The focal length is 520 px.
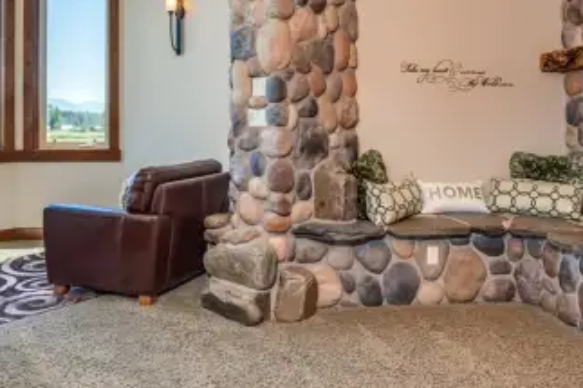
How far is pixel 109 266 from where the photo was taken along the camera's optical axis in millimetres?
3547

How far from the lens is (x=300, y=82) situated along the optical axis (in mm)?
3297

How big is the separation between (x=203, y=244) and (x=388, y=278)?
136 centimetres

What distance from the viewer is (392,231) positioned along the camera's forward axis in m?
3.34

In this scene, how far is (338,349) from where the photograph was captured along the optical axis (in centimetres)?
285

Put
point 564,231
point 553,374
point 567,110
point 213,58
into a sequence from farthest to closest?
point 213,58
point 567,110
point 564,231
point 553,374

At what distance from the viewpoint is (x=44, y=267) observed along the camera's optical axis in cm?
448

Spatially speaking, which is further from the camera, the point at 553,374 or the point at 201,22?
the point at 201,22

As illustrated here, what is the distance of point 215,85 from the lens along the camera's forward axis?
4.76m

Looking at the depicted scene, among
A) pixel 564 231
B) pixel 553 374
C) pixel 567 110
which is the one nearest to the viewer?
pixel 553 374

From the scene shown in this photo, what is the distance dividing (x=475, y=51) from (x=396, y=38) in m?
0.63

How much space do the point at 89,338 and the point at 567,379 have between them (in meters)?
2.43

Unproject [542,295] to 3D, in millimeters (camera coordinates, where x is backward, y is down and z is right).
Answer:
(-3365, 621, 1591)

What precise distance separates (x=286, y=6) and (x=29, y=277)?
287 cm

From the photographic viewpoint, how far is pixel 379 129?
154 inches

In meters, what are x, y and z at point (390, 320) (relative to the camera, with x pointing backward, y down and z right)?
(-3.23, 0.73, 0.60)

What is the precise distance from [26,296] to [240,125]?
1919mm

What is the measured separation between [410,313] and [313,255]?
2.28ft

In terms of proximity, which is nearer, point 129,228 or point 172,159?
point 129,228

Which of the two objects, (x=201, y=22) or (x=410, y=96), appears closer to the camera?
(x=410, y=96)

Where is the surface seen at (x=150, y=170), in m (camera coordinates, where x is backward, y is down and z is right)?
(-3.51, -0.17, -0.92)

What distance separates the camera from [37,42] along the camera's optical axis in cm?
523

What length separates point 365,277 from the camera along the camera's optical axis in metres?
3.44
